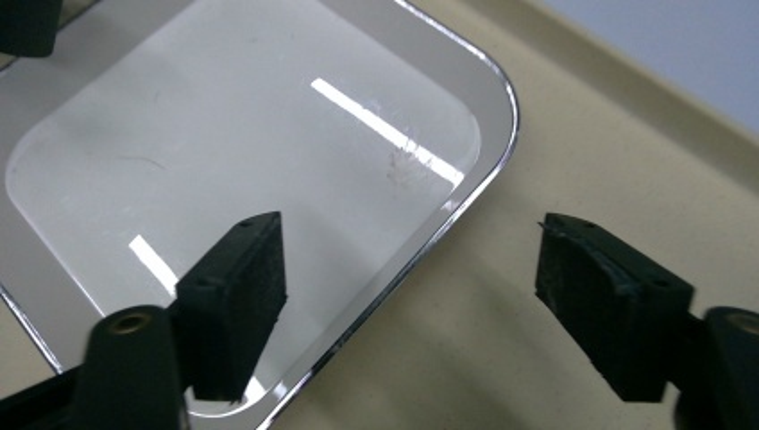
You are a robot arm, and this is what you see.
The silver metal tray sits 14 centimetres from the camera.
